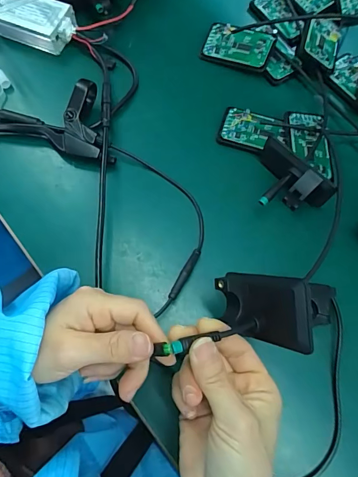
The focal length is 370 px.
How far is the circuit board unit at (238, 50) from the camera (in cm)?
42.9
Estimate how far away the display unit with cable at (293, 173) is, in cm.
36.1
